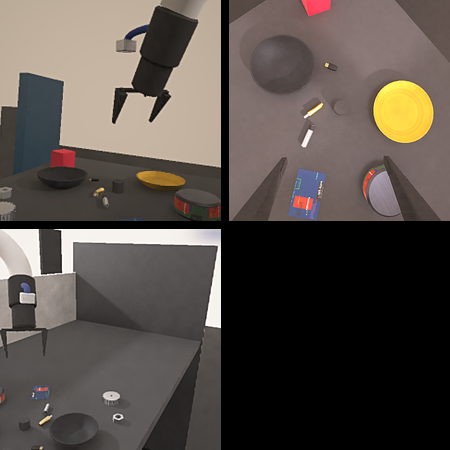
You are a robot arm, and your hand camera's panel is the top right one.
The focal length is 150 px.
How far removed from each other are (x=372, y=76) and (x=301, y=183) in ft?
0.85

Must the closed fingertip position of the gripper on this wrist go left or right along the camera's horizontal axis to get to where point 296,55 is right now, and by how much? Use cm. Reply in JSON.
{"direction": "left", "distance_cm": 8.3}

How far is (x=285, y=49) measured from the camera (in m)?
0.31

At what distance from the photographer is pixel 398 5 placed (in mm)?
352

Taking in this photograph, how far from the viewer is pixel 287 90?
0.29 metres

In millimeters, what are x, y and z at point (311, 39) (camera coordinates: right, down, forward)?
(-59, -151, 325)

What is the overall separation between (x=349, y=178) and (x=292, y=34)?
31.9 cm

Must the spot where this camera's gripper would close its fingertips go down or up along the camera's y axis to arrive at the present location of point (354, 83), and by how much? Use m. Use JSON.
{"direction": "up", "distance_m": 0.102}

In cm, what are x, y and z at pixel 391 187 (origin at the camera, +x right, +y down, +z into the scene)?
(9.3, 13.7, 27.3)

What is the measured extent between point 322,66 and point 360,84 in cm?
8.8

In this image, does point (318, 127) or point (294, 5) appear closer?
point (318, 127)

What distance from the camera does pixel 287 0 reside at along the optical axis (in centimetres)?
32.9

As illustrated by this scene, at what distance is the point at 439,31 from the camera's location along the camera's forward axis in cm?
126.8

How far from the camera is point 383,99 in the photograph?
317 mm

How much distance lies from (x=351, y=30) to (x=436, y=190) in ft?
1.26

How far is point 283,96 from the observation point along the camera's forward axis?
0.31 m

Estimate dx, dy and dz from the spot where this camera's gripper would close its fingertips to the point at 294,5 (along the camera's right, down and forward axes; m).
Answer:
(-0.093, -0.271, 0.189)

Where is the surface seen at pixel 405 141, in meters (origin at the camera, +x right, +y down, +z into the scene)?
(0.129, 0.059, 0.297)

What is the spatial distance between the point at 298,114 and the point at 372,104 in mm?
156

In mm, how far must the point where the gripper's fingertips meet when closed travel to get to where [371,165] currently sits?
193

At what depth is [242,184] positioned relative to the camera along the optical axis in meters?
0.28

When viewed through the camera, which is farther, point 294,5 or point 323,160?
point 294,5

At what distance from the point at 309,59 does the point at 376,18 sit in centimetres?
18.1

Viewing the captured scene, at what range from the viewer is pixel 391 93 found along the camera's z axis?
0.32 meters
